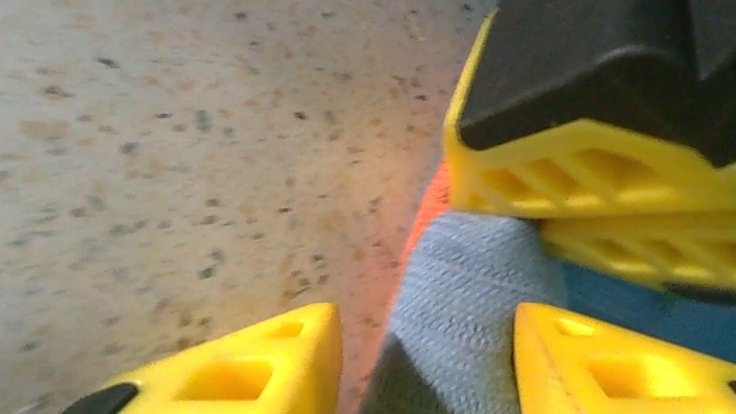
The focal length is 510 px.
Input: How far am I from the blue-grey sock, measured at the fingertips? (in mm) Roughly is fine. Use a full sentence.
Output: The gap from the gripper tips to the blue-grey sock is around 11 mm.
